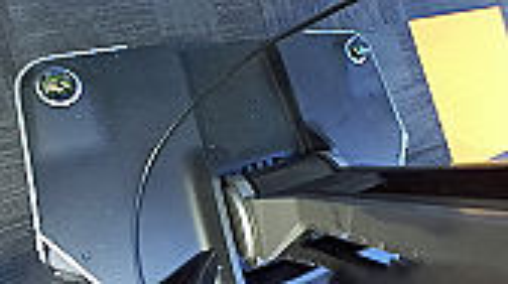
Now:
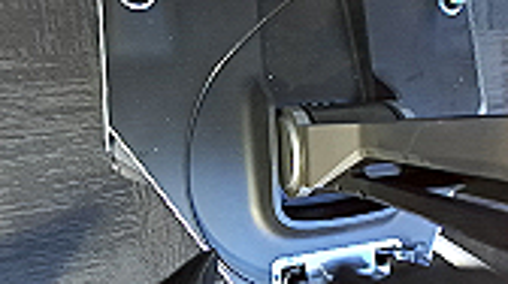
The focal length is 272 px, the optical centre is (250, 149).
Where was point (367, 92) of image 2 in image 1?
[304, 142]
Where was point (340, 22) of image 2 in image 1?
[267, 82]
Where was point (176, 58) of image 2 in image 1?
[110, 147]
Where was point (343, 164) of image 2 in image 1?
[289, 237]
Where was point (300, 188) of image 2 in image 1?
[257, 259]
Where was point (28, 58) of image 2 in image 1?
out of view
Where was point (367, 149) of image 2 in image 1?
[307, 222]
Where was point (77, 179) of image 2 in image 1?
out of view
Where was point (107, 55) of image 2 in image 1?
[31, 159]
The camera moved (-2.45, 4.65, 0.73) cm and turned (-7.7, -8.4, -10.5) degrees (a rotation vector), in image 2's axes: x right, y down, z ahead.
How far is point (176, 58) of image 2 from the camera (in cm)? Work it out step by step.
Same point in image 1: (110, 147)
Lens distortion: small
Without the rotation = (110, 147) rotated by (7.7, 8.4, 10.5) degrees = (161, 91)
Parallax in y = 91 - 58 = 33 px
Pixels from centre = 91 - 149 = -58 px
Depth = (focal length * move down - pixels from centre * move ahead) / parallax = (272 * 4.65 - (-58) * 0.73) / 33 = (1264.8 - (-42.34)) / 33 = 1307.14 / 33 = 39.6 cm
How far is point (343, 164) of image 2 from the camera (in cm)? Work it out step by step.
Same point in image 1: (289, 237)
Lens distortion: small
Without the rotation = (289, 237) rotated by (7.7, 8.4, 10.5) degrees = (315, 209)
Parallax in y = 209 - 164 = 45 px
Pixels from centre = 209 - 149 = 60 px
Depth = (focal length * move down - pixels from centre * move ahead) / parallax = (272 * 4.65 - 60 * 0.73) / 45 = (1264.8 - 43.8) / 45 = 1221 / 45 = 27.1 cm
